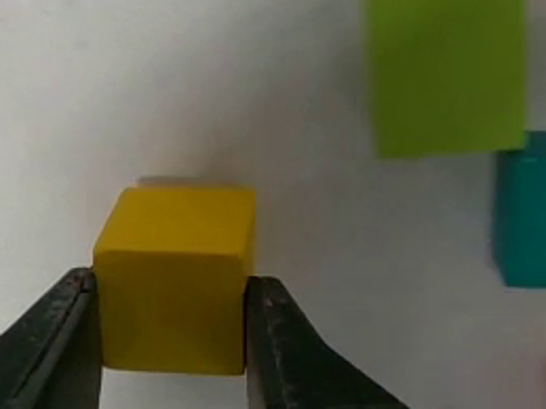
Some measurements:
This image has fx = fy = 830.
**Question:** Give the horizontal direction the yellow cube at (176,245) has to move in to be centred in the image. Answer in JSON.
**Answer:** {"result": "right"}

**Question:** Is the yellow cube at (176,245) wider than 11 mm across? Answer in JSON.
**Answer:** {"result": true}

